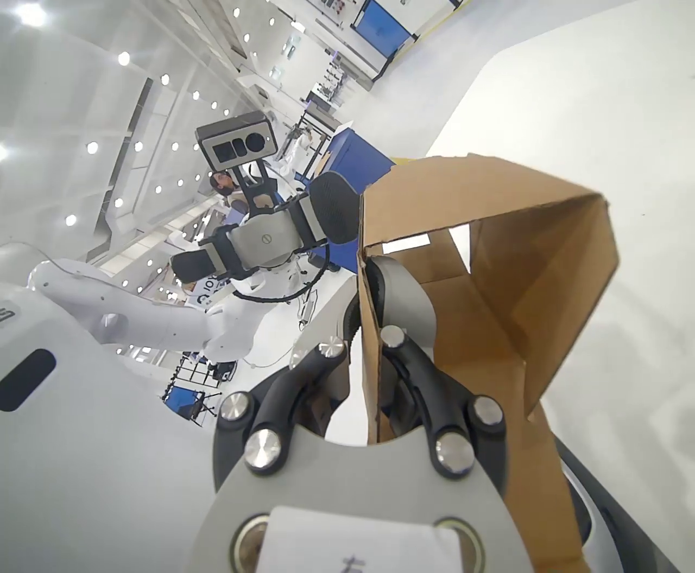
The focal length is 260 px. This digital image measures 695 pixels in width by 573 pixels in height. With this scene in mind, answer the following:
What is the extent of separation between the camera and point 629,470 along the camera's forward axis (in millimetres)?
184

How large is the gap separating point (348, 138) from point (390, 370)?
4.227 feet

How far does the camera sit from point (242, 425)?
0.067 m

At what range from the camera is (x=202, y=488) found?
264mm

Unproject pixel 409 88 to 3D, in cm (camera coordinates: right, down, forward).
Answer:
(81.5, -264.4, 372.3)

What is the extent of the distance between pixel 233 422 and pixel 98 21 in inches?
206.49

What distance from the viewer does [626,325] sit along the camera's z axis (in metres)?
0.230

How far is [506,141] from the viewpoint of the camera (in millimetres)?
478

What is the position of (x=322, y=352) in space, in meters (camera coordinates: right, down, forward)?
(-0.010, 0.026, 0.084)

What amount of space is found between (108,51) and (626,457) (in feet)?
18.171

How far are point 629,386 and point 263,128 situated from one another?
1.290 feet

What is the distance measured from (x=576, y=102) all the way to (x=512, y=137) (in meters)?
0.104

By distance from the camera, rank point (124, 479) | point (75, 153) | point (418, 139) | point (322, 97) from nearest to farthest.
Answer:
point (124, 479) → point (418, 139) → point (75, 153) → point (322, 97)

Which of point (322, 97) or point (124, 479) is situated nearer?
point (124, 479)

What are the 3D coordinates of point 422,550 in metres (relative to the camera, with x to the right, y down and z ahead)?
(0.012, 0.049, 0.043)

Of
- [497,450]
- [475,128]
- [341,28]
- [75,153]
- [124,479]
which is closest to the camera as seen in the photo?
[497,450]

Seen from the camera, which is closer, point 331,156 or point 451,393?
point 451,393

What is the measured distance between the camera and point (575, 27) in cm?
45.0

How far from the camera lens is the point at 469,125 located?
611 mm

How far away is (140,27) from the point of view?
11.092 feet

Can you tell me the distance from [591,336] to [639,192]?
0.167m

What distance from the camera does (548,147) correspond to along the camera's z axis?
395 millimetres
